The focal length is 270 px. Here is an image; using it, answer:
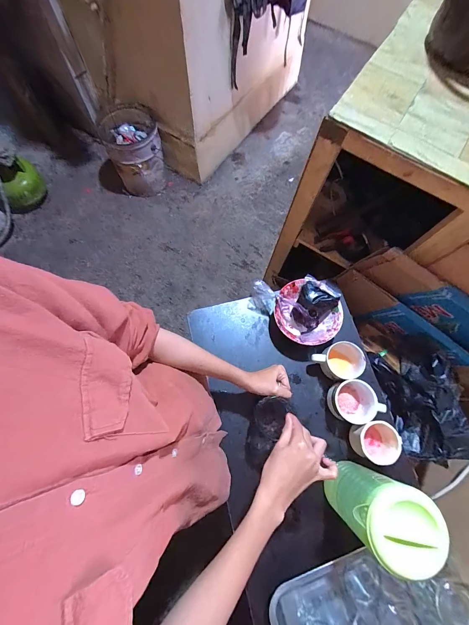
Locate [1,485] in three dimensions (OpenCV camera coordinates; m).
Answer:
(-0.145, 0.108, 0.167)

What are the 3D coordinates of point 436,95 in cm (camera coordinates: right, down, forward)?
(36.3, -39.1, 48.6)

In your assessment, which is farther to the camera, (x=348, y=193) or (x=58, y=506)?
(x=348, y=193)

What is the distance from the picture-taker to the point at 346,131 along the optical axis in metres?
0.46

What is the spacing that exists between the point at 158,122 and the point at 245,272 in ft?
2.78

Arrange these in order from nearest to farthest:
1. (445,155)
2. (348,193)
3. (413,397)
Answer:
(445,155)
(413,397)
(348,193)

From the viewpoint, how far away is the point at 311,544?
1.710ft

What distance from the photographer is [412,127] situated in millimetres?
458

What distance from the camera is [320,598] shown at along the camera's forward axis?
1.652 feet

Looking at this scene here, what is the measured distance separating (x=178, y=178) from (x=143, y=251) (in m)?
0.49

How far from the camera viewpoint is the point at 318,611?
49.6 cm

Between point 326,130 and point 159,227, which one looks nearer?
point 326,130

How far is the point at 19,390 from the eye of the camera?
0.20m

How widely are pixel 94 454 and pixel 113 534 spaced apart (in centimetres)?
6.6

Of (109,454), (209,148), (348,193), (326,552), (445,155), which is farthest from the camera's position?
(209,148)

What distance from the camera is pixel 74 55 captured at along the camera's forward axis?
126.1cm

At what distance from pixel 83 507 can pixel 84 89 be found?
1831mm

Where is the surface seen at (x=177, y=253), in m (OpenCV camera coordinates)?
(-0.303, -0.312, 1.433)

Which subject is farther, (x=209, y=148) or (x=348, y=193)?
(x=209, y=148)

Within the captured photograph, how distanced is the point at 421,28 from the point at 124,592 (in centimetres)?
97.6

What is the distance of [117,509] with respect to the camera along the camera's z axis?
0.23 metres

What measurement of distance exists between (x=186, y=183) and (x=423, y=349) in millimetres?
1410

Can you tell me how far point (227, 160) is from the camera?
1.59 metres
